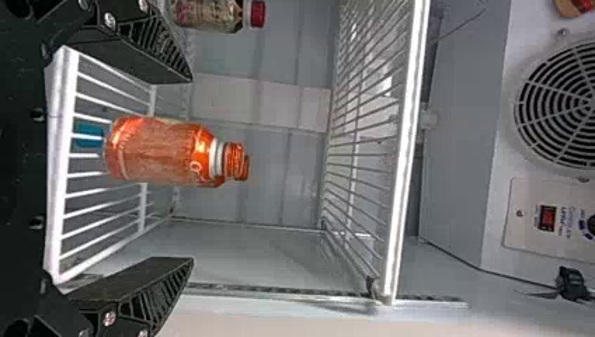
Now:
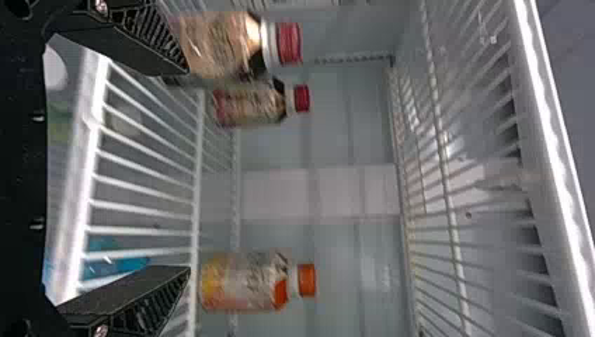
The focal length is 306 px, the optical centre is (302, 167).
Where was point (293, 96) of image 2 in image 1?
[251, 9]
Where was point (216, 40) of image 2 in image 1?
out of view
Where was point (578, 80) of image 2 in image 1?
[478, 48]
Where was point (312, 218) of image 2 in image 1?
[252, 124]
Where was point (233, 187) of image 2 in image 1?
[183, 85]
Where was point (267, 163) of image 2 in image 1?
[218, 68]
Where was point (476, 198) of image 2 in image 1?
[387, 129]
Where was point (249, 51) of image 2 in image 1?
out of view
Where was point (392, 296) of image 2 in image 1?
[307, 195]
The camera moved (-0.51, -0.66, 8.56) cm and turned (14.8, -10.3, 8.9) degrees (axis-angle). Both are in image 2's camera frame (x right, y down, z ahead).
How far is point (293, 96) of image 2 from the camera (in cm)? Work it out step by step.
In image 1: (251, 9)
Lens distortion: small
Corrected for the turn = (251, 9) rotated by (-14.8, 10.3, -8.9) degrees = (293, 105)
Disparity in y = 105 - 96 = 9 px, too small to triangulate
Estimated depth ≈ 39.5 cm
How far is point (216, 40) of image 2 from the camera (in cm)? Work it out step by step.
In image 1: out of view, so can't triangulate
Estimated depth ≈ 25.2 cm
